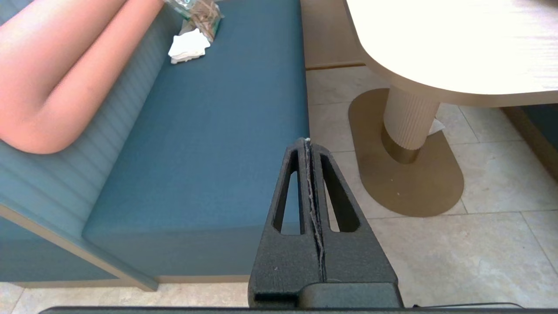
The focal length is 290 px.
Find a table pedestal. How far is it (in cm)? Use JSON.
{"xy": [411, 175], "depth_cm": 113.4}
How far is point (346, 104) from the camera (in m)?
1.449
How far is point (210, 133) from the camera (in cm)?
77.7
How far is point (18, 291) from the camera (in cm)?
102.5
